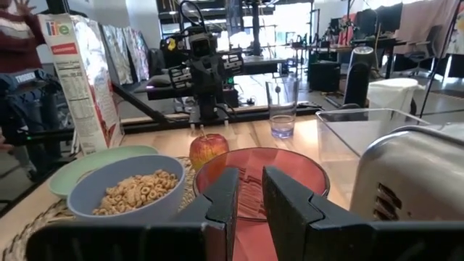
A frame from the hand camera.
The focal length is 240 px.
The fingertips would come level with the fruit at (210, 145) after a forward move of 271 millimetres.
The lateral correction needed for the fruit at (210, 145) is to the left.
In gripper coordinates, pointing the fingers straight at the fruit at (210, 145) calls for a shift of 43 millimetres left and 104 millimetres down.
